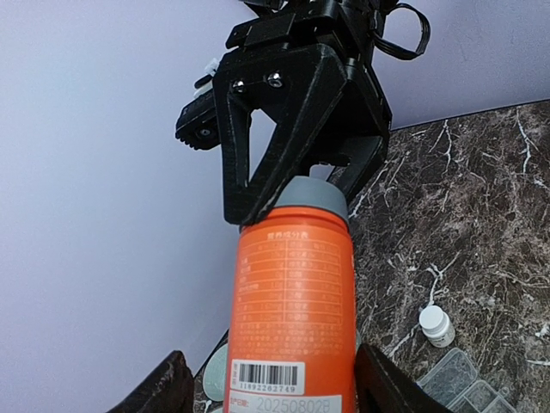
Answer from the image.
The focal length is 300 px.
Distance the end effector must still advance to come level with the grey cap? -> 0.05 meters
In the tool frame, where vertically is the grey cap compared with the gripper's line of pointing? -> Up by 0.05 meters
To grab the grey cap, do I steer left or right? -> Right
